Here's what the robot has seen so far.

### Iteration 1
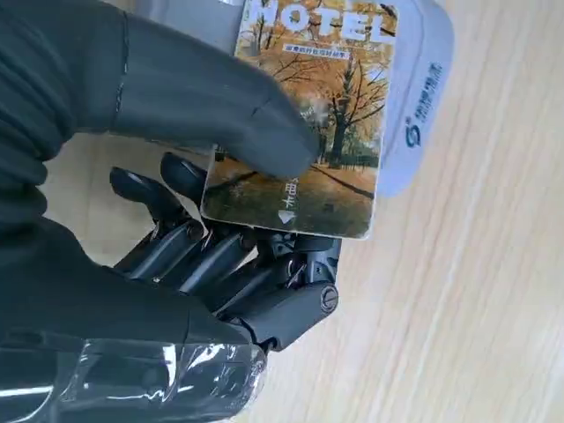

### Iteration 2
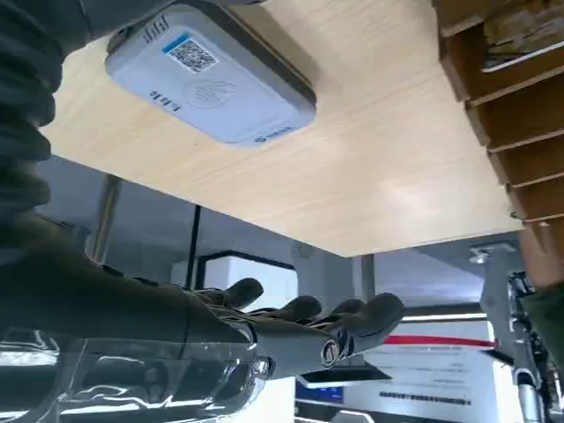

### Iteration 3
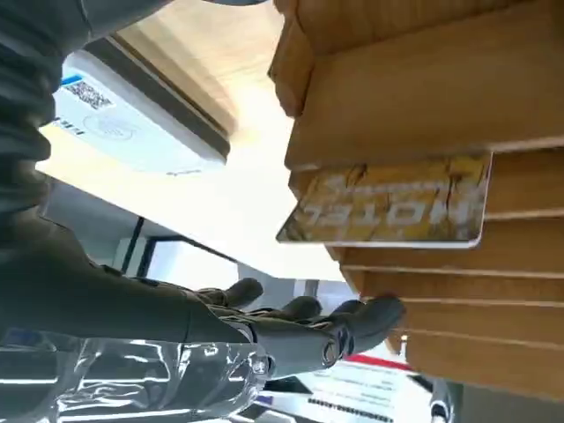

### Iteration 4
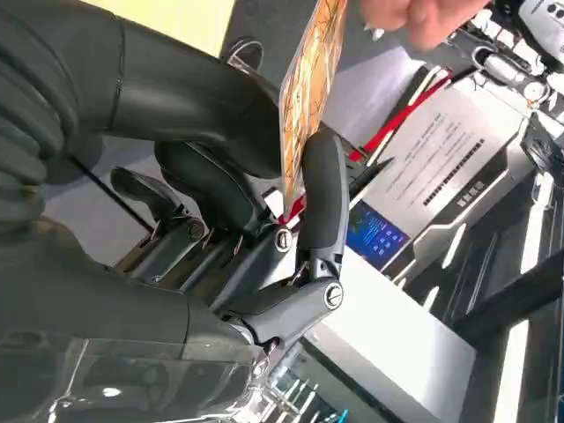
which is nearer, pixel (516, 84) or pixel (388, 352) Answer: pixel (516, 84)
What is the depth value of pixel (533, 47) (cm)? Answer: approx. 167.8 cm
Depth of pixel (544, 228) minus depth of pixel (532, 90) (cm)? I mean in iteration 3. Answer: approx. 3.2 cm
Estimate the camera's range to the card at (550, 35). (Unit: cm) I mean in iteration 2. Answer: approx. 9.5 cm
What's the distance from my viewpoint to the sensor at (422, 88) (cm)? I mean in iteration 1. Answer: approx. 15.8 cm
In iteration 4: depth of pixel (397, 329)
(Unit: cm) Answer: approx. 365.7 cm
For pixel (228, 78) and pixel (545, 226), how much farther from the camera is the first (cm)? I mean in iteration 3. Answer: approx. 10.5 cm
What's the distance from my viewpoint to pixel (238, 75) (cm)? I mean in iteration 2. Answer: approx. 24.4 cm
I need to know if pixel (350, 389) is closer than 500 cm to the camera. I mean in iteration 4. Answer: yes
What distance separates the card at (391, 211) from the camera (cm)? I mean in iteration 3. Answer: approx. 9.8 cm
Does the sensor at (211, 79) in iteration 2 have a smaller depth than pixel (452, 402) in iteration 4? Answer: yes
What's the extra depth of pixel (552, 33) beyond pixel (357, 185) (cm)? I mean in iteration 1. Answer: approx. 7.3 cm
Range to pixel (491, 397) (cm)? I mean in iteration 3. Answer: approx. 29.7 cm
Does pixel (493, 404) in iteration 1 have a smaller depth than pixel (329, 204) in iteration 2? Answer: yes
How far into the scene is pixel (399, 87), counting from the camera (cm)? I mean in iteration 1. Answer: approx. 15.5 cm
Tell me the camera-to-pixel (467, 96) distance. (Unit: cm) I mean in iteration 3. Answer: approx. 10.9 cm
